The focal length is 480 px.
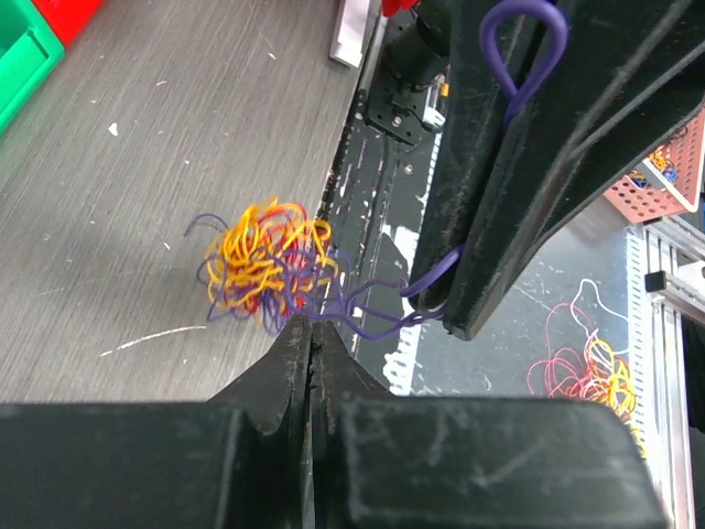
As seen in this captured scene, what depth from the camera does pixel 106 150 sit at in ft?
1.212

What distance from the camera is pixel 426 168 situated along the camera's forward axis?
1.796 feet

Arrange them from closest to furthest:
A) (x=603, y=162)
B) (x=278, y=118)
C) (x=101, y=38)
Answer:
(x=603, y=162) < (x=101, y=38) < (x=278, y=118)

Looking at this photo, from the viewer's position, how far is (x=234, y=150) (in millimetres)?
431

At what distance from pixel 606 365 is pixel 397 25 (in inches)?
19.00

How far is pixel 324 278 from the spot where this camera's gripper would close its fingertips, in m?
0.294

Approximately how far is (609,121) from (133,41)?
435mm

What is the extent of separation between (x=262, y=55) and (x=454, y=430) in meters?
0.505

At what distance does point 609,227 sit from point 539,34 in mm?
721

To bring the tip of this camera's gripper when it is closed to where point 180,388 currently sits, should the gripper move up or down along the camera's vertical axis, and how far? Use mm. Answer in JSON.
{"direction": "down", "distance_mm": 76}

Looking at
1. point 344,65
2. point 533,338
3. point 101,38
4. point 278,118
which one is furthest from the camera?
point 533,338

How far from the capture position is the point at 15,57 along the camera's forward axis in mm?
310

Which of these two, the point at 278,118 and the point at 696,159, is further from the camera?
the point at 696,159

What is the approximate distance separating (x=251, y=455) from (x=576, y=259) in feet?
2.220

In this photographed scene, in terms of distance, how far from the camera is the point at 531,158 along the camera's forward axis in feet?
0.258

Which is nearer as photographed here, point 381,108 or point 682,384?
point 381,108

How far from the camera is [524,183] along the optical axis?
0.080m

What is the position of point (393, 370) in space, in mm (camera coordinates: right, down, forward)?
(38, 101, 454)

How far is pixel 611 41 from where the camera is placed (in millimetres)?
69

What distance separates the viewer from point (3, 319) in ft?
0.996

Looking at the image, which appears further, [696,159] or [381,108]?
[696,159]

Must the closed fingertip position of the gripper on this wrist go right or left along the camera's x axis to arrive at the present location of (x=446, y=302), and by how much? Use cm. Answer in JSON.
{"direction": "right", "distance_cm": 3.2}

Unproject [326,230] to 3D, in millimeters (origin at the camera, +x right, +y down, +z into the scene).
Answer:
(-26, -32, 455)

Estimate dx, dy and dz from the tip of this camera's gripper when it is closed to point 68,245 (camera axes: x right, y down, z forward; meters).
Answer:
(-0.197, -0.033, 0.188)

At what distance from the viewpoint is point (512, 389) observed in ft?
1.727

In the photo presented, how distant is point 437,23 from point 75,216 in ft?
1.237

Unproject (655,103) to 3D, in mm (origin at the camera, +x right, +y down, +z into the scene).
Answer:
(67, -36, 110)
